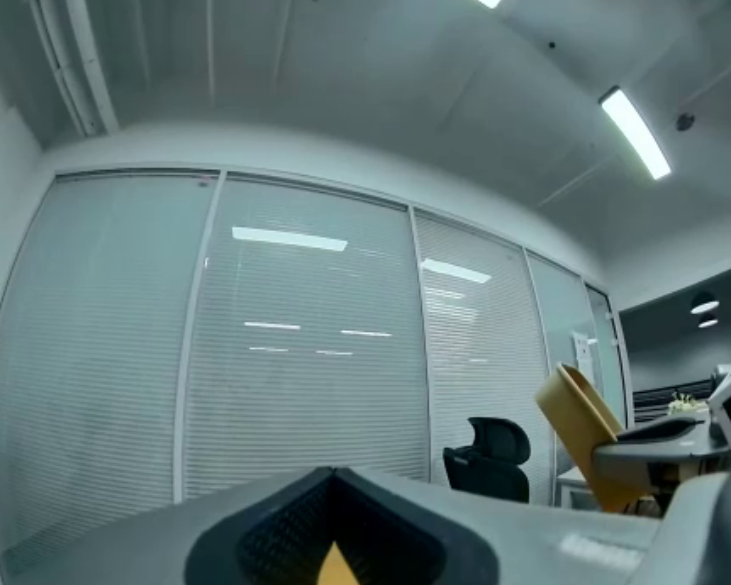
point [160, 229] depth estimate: 0.965 m.
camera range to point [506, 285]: 1.673 m.
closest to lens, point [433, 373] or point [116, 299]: Point [116, 299].
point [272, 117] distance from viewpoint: 1.508 m.
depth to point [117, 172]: 0.986 m.
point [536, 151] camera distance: 2.253 m.
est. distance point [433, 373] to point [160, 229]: 1.450 m.
